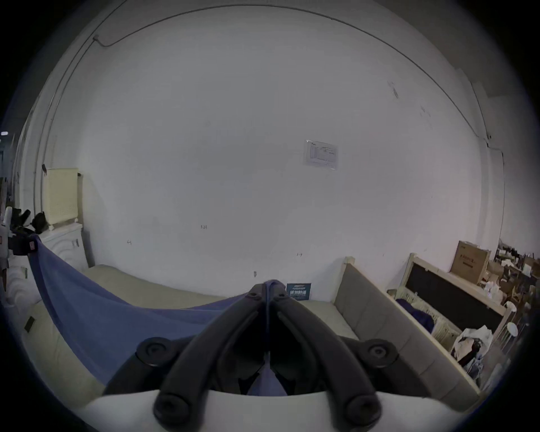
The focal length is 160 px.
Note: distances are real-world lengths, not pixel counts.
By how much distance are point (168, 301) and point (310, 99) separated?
1550mm

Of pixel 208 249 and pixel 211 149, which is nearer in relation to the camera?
pixel 211 149

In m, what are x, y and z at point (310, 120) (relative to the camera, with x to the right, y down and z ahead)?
(0.250, -0.588, 0.847)

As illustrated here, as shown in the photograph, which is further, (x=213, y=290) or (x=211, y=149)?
(x=213, y=290)

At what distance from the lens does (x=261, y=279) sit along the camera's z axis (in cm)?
99.3

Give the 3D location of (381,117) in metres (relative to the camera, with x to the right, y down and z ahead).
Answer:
(0.839, -0.742, 0.855)

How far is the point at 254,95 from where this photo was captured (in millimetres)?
802

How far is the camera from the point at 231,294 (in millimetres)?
994

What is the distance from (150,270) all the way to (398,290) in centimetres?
219.4

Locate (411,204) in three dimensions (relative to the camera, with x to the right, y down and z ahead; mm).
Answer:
(1162, -95, 979)

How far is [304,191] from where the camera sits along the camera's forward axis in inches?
36.17

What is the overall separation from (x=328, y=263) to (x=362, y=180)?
23.52 inches

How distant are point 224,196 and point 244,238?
273 mm

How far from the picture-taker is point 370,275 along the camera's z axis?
1.05 meters

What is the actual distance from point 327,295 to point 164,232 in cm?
122.0

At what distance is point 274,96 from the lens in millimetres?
809

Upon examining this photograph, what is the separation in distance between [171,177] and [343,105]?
1.21 m

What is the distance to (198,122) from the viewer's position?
81.3 centimetres

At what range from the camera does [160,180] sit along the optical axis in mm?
851

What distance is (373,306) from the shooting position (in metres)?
0.59
